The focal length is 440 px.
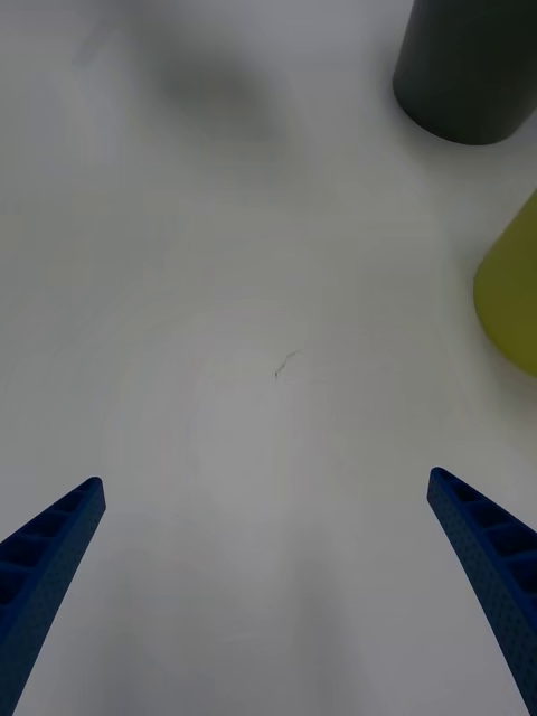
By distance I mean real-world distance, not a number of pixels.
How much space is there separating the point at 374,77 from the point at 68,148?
0.35 m

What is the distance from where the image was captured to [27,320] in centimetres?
34.5

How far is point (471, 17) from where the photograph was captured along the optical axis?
1.220ft

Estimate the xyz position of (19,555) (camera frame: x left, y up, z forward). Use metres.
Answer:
(0.066, -0.052, 0.117)

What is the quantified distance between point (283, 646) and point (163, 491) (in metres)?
0.13

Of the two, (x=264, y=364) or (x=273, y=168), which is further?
(x=273, y=168)

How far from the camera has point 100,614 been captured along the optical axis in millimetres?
275

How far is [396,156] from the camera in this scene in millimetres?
469

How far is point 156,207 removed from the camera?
0.40 metres

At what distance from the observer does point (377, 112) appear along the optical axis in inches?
19.26

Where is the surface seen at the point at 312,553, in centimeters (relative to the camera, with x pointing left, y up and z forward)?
(-3.4, -13.3, 30.5)

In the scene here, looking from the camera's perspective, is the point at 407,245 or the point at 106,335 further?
the point at 407,245

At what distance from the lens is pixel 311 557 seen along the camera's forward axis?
0.996ft

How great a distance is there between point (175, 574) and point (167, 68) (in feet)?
1.62

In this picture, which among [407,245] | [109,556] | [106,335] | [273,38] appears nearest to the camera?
[109,556]

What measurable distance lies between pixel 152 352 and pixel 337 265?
0.598 feet

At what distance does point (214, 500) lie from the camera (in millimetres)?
310

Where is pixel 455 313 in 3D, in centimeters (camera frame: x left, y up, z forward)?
(-17.5, 4.3, 39.9)

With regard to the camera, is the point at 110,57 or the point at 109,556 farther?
the point at 110,57

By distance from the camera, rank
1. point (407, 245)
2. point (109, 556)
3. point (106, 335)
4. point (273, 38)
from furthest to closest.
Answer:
point (273, 38), point (407, 245), point (106, 335), point (109, 556)

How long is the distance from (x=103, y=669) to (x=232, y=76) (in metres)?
0.54

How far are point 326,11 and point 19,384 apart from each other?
56.2 cm

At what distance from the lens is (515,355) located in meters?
0.38
